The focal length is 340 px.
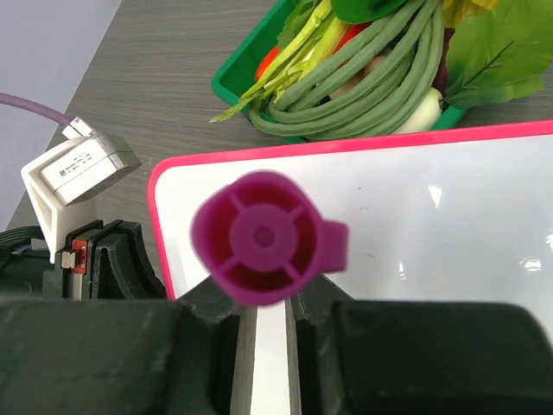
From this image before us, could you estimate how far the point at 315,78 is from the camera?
27.4 centimetres

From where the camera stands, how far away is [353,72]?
10.57 inches

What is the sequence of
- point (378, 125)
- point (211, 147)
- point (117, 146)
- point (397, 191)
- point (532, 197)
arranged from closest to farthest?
point (532, 197) < point (397, 191) < point (117, 146) < point (378, 125) < point (211, 147)

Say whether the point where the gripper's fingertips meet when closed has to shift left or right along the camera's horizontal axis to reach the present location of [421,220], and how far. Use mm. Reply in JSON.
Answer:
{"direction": "right", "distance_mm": 72}

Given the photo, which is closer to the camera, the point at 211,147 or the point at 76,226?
the point at 76,226

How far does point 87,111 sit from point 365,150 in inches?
21.48

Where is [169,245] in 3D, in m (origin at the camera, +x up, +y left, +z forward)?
(-0.024, 0.068, 0.211)

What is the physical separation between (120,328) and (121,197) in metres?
0.473

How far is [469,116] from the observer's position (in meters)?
0.315

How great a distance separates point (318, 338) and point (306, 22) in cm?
35.8

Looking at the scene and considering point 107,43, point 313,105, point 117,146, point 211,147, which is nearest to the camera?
point 117,146

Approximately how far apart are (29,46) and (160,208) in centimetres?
57.2

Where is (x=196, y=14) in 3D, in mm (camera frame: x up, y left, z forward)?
(304, 128, 529)

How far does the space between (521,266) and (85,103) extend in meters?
0.635

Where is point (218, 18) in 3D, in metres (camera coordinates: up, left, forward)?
(0.283, 0.090, 0.505)

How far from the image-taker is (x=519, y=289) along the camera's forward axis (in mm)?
148

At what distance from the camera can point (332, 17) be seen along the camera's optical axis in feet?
1.072

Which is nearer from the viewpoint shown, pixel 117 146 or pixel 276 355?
pixel 117 146

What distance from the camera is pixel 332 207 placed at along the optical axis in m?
0.182

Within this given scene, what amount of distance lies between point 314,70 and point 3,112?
564 mm

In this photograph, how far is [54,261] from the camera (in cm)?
18.1

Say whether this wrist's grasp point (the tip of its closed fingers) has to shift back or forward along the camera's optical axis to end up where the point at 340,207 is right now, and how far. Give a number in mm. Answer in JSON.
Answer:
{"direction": "forward", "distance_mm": 31}

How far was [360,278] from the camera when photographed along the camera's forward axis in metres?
0.184

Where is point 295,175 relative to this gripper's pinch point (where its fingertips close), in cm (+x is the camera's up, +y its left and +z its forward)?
(3.5, -1.2, 3.8)

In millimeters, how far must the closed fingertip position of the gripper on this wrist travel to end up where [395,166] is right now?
71

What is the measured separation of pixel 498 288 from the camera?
152 millimetres

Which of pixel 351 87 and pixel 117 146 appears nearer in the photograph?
pixel 117 146
